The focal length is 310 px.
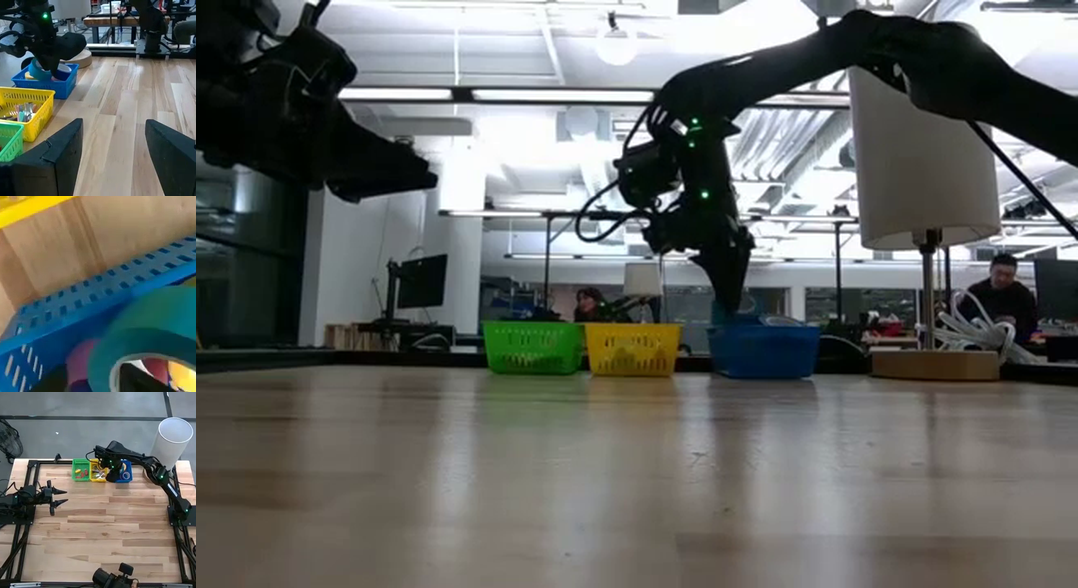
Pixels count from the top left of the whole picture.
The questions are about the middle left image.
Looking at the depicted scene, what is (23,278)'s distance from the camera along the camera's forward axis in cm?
16.2

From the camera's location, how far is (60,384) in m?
0.083

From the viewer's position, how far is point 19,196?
10.0cm

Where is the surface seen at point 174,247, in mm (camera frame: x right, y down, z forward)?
(37, -22, 156)

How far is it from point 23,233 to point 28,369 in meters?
0.070

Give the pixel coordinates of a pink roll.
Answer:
(86, 356)

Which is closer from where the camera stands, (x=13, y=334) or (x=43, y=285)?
(x=13, y=334)

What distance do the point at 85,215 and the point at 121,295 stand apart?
0.187ft

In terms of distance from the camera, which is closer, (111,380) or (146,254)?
(111,380)

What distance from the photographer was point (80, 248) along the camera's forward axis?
163 mm

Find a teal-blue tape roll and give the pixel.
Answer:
(190, 356)

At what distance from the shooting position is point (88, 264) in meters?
0.168

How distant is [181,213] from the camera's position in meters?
0.168

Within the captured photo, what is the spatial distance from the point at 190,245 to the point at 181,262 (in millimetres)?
23

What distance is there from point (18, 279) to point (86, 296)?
0.049 metres

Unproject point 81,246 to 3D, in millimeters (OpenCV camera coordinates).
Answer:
(-9, -25, 162)

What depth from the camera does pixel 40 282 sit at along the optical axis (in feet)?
0.541

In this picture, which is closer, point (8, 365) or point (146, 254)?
point (8, 365)

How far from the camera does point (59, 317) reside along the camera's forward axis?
0.382 feet
